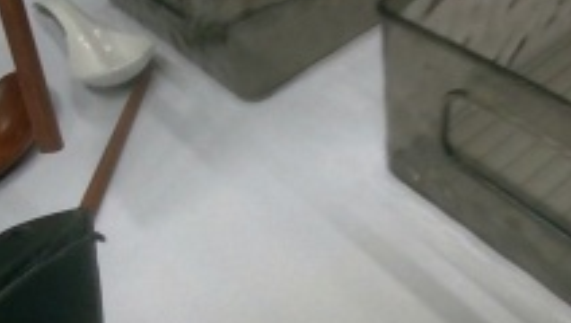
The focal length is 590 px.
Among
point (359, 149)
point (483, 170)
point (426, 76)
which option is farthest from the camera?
point (359, 149)

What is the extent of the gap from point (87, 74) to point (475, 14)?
0.185 metres

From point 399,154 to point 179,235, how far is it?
9.2 centimetres

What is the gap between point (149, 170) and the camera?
0.858 feet

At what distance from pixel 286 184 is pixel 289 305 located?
57 mm

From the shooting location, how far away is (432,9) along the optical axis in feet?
0.692

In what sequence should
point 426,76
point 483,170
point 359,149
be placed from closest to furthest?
point 426,76
point 483,170
point 359,149

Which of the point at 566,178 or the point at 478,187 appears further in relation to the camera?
the point at 566,178

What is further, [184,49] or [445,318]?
[184,49]

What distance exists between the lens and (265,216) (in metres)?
0.233

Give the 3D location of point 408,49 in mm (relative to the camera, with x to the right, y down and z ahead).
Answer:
(39, -35, 185)

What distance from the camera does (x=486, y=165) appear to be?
0.208m

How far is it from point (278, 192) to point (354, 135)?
44 mm

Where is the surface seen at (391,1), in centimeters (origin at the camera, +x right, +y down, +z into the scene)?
(3.5, -5.2, 19.4)

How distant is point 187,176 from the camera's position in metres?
0.256

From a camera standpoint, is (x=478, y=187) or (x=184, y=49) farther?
(x=184, y=49)

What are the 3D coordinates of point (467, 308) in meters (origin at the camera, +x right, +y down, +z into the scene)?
(0.062, 0.050, 0.193)

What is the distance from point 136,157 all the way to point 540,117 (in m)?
0.177

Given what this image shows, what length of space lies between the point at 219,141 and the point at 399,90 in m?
0.097

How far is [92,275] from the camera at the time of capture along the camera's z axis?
0.266ft

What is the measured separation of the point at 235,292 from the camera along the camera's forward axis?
0.211 m

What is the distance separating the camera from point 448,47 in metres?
0.170

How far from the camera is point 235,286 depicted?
213 mm
